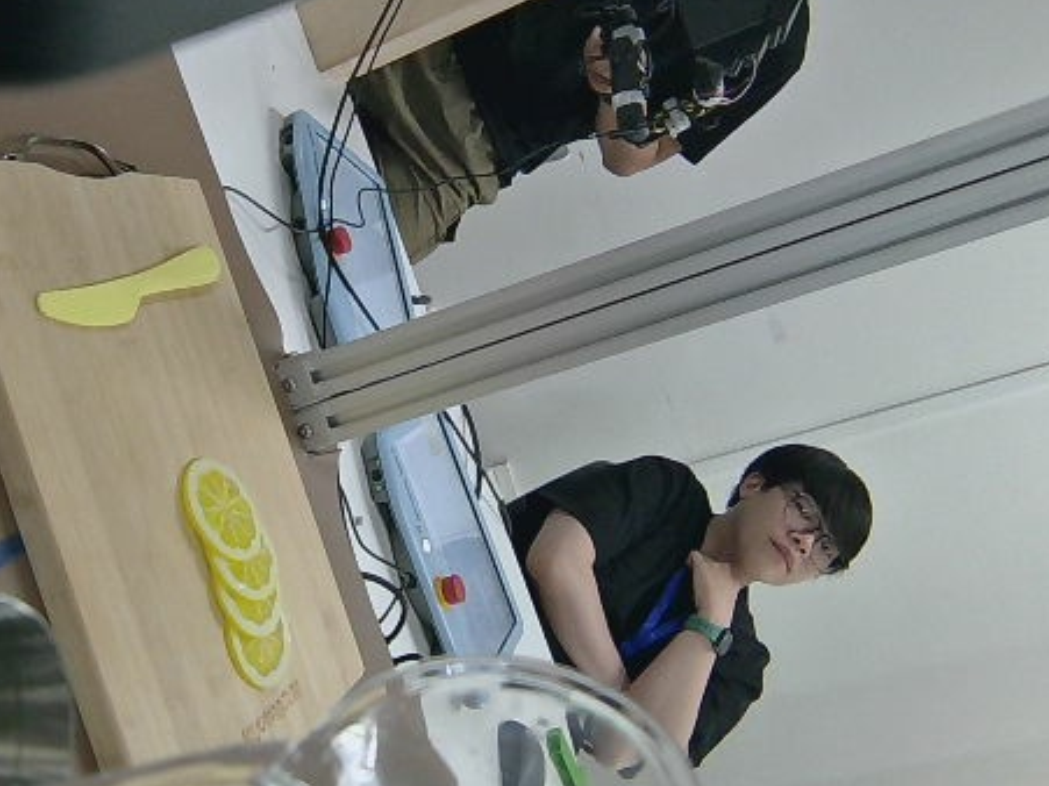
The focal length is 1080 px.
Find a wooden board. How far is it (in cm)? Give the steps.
Position in the image: (98, 415)
Opposite edges: (48, 169), (239, 741)
Size in pixels = √((239 - 48)² + (741 - 169)²) = 603 px
Real size ≈ 29.7 cm
Depth = focal length × real size / size in pixels = 1080 × 29.7 / 603 = 53.2 cm
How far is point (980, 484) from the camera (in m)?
2.384
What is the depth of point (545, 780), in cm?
15.3
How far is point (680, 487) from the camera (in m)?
1.724
